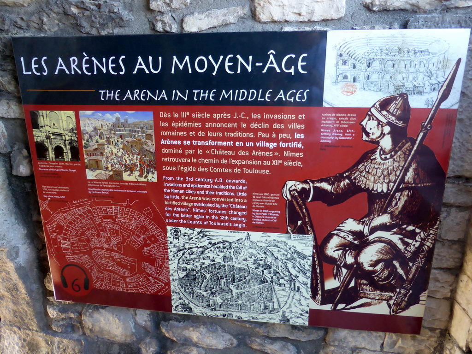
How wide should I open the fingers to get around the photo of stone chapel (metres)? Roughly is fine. 0.09 m
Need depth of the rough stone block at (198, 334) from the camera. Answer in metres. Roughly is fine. 0.81 m
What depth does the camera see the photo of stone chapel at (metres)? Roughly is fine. 0.74 m
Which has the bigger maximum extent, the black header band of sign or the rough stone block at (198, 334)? The black header band of sign
